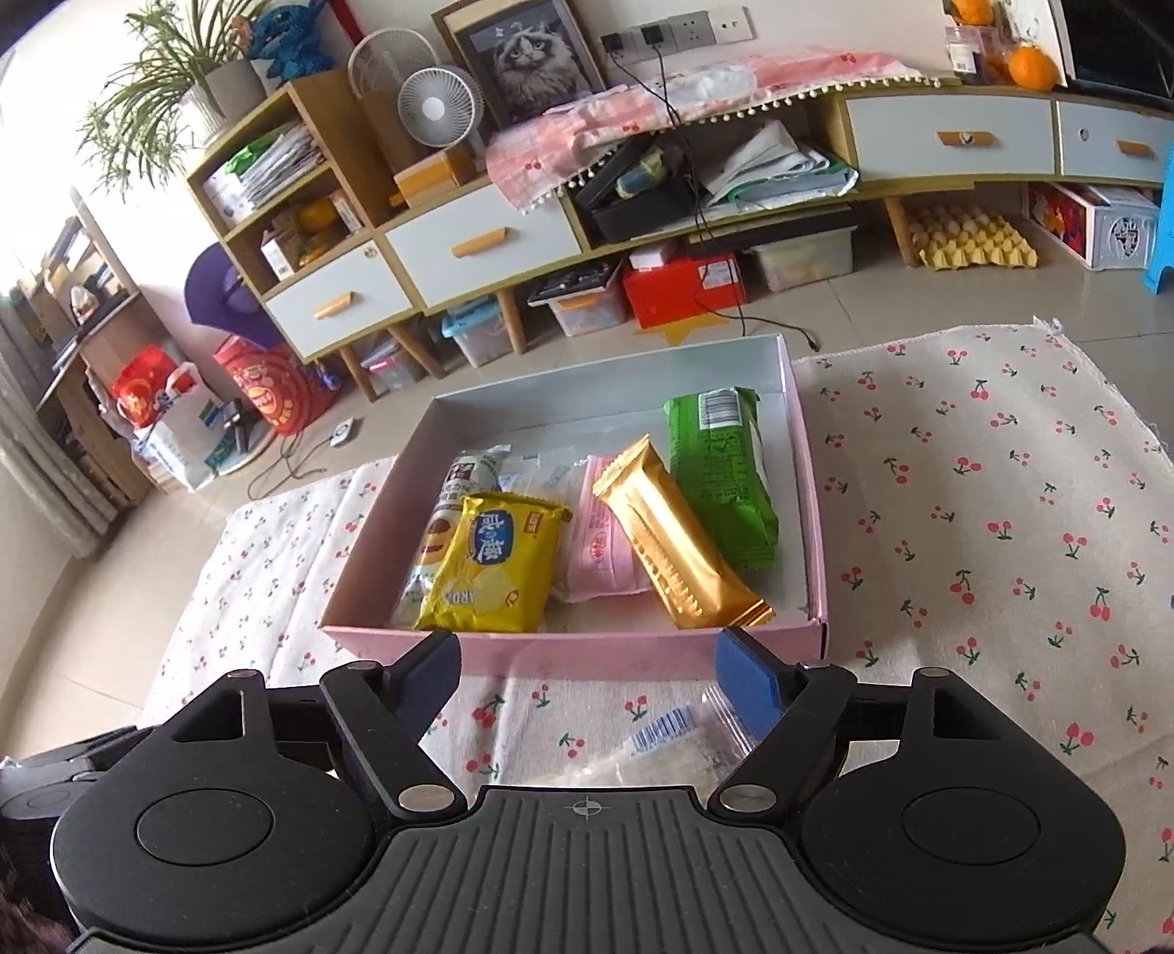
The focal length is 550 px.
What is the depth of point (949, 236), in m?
0.87
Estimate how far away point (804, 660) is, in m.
0.20
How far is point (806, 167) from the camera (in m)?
0.77
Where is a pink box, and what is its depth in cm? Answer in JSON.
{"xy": [593, 409], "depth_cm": 36.6}
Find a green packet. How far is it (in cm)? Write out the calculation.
Position in the image: (715, 445)
Endpoints: (680, 488), (763, 475)
Size in the image = sqrt((763 - 680)^2 + (488 - 475)^2) = 84 px
Real size ≈ 3.9 cm
Distance from the camera = focal length * real size / size in the image = 550 * 3.9 / 84 = 25.5 cm
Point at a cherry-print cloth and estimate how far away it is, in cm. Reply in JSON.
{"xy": [996, 508], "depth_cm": 21.8}
